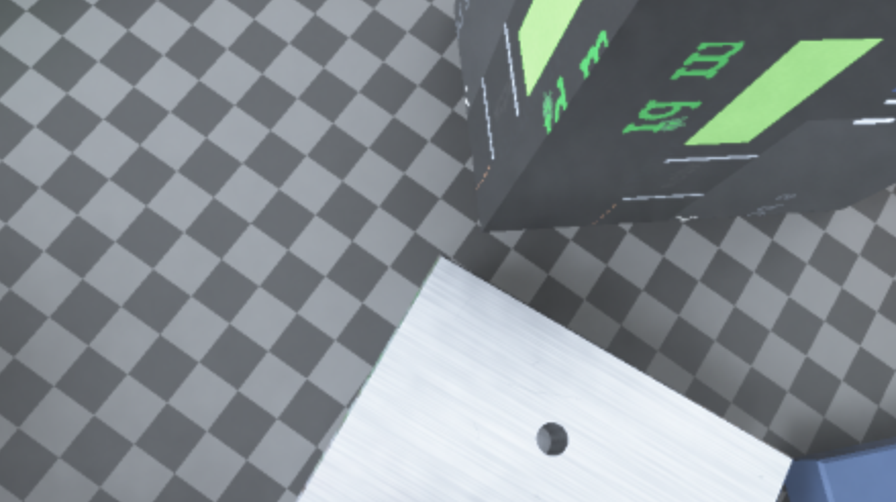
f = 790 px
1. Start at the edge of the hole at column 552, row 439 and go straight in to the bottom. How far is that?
1.2 cm.
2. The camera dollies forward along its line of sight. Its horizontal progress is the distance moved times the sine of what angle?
17°.
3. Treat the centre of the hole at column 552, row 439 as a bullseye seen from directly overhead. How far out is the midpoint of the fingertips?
4.3 cm.
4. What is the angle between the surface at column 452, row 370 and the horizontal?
0°.
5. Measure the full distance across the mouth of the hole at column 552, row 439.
0.6 cm.
